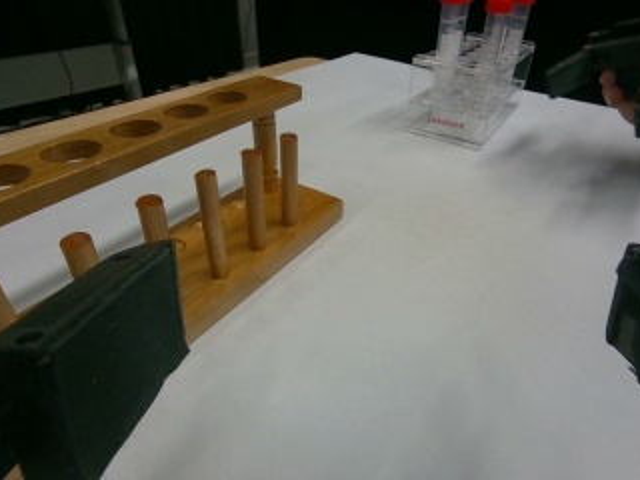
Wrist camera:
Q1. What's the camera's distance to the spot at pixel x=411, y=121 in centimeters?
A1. 45.9

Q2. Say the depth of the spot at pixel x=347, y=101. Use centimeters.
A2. 51.1

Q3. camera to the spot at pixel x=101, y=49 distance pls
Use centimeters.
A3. 168.2

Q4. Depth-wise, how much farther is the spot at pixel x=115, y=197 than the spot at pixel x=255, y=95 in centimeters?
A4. 7.2

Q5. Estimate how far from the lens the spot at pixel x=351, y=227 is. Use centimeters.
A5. 29.7

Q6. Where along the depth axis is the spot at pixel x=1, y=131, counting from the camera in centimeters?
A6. 189.5

